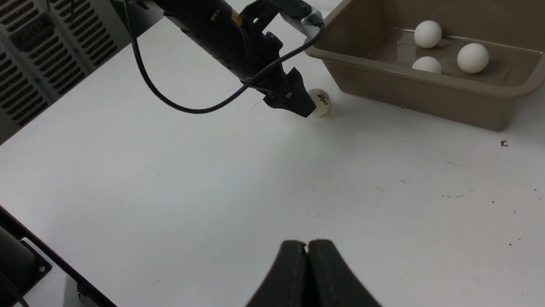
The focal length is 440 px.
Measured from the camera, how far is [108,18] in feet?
3.650

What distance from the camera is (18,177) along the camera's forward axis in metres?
0.744

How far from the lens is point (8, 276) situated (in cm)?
53.5

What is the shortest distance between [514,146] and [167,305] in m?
0.442

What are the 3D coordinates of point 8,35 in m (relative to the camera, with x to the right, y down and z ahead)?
(-0.539, -0.242, 0.937)

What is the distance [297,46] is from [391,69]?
0.931 feet

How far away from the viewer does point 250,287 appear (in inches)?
19.36

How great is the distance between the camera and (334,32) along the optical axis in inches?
25.64

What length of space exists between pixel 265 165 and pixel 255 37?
17.8 cm

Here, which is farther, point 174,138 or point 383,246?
point 174,138

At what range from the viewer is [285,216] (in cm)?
54.2

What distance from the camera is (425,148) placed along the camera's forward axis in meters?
0.549

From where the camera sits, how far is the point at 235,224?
55.6 cm

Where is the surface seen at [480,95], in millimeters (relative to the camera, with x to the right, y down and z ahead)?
(224, -63, 470)

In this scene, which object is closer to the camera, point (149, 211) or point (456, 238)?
point (456, 238)

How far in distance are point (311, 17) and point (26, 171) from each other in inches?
21.15

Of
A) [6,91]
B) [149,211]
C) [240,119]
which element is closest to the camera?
[149,211]

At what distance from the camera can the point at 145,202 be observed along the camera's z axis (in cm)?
62.8

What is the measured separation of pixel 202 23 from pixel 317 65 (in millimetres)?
303

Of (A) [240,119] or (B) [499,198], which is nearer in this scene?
(B) [499,198]

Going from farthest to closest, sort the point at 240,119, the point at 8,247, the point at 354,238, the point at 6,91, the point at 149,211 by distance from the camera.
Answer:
the point at 6,91, the point at 240,119, the point at 149,211, the point at 8,247, the point at 354,238

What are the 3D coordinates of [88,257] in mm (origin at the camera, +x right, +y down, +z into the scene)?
(-238, 135, 587)

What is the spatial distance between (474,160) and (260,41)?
28.8cm
